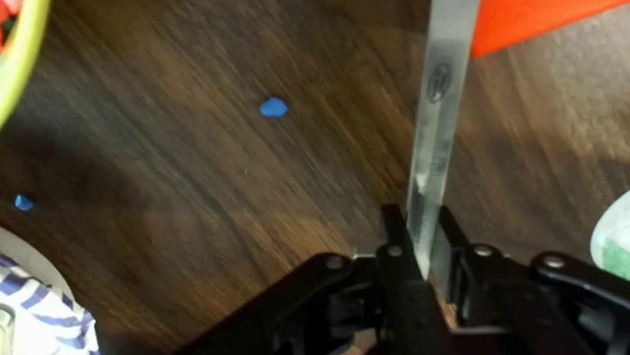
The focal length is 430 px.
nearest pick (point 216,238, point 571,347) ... point 571,347
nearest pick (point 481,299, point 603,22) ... point 481,299
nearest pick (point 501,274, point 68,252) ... point 501,274
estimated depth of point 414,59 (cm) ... 14.9
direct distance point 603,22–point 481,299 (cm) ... 11.1
